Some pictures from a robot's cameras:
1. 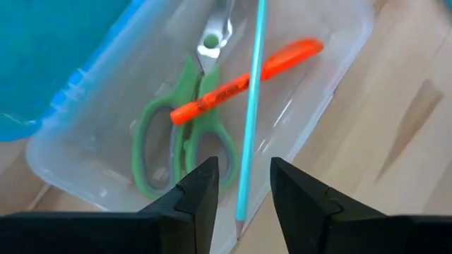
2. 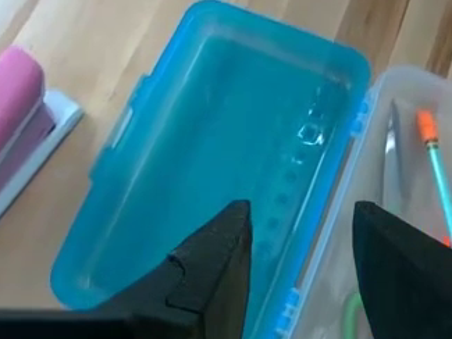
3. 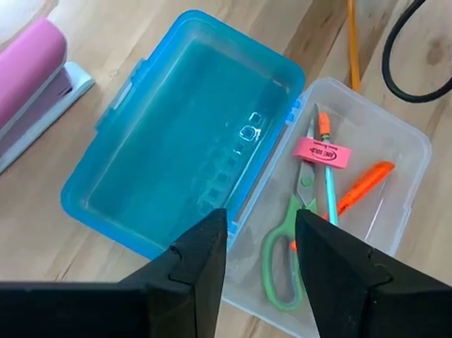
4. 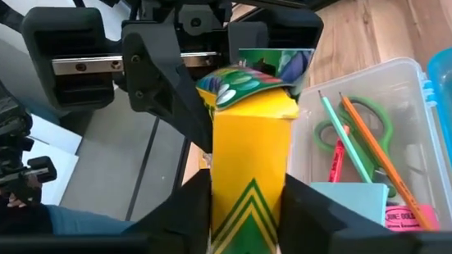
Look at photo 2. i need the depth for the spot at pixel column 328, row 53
31.1 cm
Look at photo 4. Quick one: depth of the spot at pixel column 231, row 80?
9.3 cm
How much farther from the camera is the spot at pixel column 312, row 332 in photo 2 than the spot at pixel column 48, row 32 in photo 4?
17.0 cm
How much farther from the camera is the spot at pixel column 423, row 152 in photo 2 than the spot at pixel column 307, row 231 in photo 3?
22.0 cm
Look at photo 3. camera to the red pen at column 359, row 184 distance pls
29.7 cm
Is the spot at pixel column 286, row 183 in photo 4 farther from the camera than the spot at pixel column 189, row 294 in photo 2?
yes
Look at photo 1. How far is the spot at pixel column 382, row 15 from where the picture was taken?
22.0 cm
